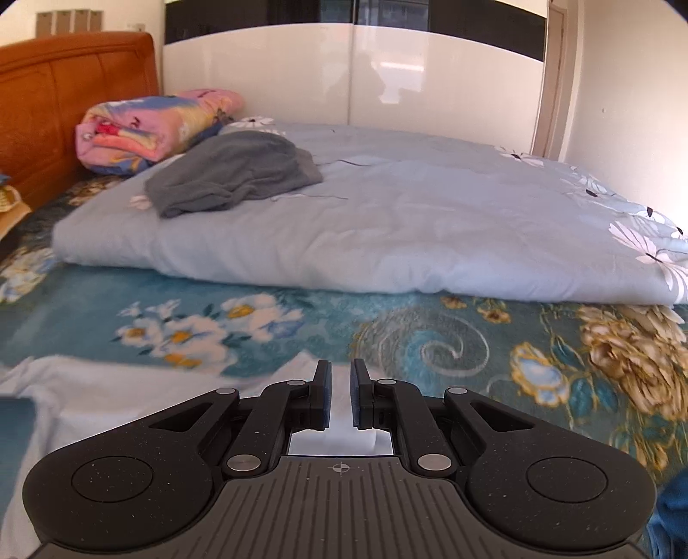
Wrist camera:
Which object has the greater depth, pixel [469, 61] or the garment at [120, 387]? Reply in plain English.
Pixel [469, 61] is more distant.
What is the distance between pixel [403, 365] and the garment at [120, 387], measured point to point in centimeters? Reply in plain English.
Just about 27.3 cm.
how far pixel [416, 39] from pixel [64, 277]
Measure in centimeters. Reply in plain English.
Roughly 166.8 cm in a straight line.
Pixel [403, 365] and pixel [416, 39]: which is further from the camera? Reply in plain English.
It would be pixel [416, 39].
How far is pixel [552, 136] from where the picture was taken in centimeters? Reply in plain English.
253.3 cm.
